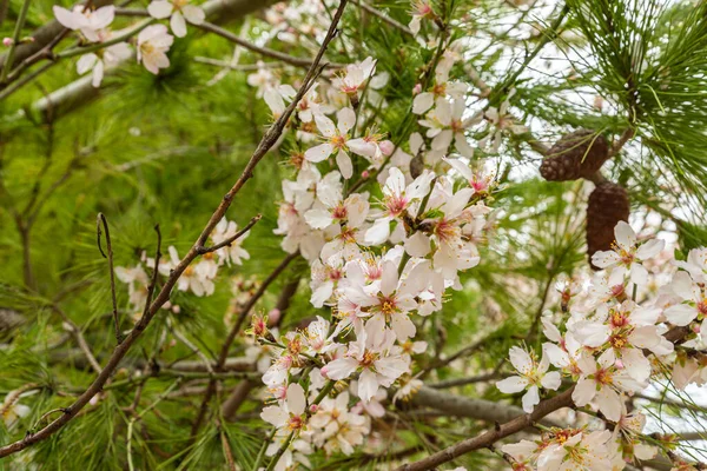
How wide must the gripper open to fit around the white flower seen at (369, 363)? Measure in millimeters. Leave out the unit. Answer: 39
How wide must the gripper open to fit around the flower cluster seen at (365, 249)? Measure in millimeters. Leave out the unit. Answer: 112
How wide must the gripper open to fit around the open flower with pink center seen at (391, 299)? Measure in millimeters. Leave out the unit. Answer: 41
